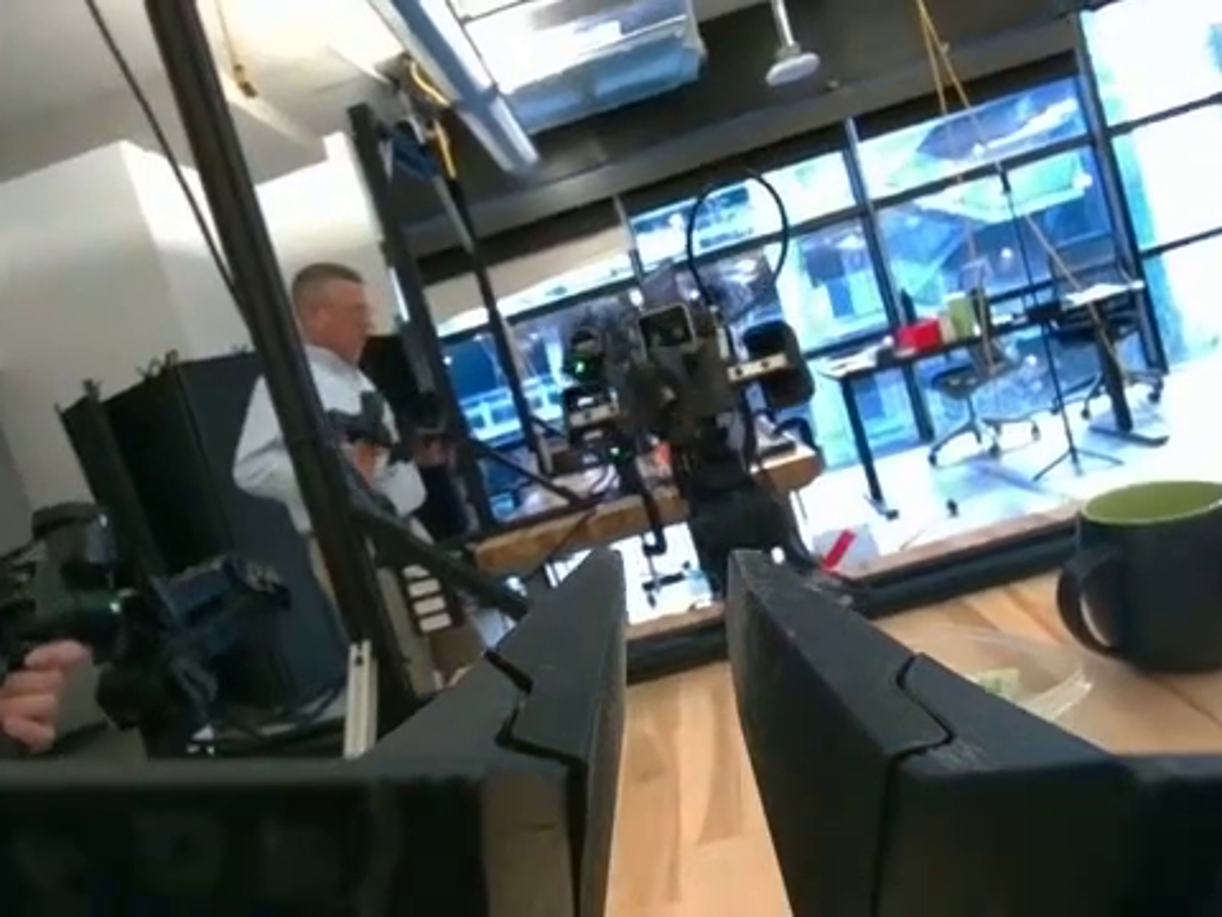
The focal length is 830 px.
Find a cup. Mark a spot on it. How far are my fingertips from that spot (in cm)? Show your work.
Where the fingertips would meet: pixel (694, 594), depth ≈ 10.9 cm
Cup: pixel (1164, 597), depth ≈ 48.6 cm
Forward = object depth - fingertip depth = 48.6 - 10.9 = 37.7 cm
Right of the fingertips ≈ 31.6 cm
Down from the fingertips ≈ 6.7 cm
Straight-line distance = sqrt(forward^2 + right^2 + down^2) = sqrt(37.7^2 + 31.6^2 + 6.7^2) = 49.6 cm
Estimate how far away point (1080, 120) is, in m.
4.354
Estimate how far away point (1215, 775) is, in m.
0.035
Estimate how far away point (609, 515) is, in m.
1.797
